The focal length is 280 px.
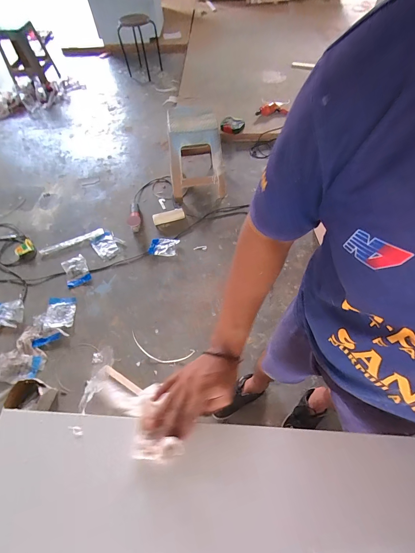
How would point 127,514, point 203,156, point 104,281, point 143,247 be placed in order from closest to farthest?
point 127,514 → point 104,281 → point 143,247 → point 203,156

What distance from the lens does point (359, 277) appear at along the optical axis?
245 millimetres

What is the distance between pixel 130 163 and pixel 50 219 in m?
0.716

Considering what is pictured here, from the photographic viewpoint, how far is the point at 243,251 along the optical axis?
41.5 centimetres

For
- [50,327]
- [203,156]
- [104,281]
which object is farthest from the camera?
[203,156]

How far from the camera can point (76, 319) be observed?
147.9 centimetres

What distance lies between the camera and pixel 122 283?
1.544 metres

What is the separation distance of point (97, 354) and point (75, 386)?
163 mm

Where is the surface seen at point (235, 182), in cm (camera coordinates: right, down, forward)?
(20.1, -66.8, 193.3)

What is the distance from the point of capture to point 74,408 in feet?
4.117

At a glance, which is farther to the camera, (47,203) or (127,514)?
(47,203)

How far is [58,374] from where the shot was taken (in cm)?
131.5

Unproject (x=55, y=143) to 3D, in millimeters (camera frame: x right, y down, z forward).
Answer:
(-1245, -1091, 2270)

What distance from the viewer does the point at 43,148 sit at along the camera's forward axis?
7.567 feet

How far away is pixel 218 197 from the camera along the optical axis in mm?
1873

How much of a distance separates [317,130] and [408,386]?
0.972 ft

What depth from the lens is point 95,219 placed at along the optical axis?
1808 millimetres

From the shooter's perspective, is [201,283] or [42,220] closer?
[201,283]

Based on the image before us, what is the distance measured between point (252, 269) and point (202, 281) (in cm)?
109.7

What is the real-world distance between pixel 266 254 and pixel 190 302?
1007 mm

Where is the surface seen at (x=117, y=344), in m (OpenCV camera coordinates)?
(-0.443, 0.337, 1.386)

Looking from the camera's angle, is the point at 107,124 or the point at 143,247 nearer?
the point at 143,247

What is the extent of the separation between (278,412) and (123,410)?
0.921 m
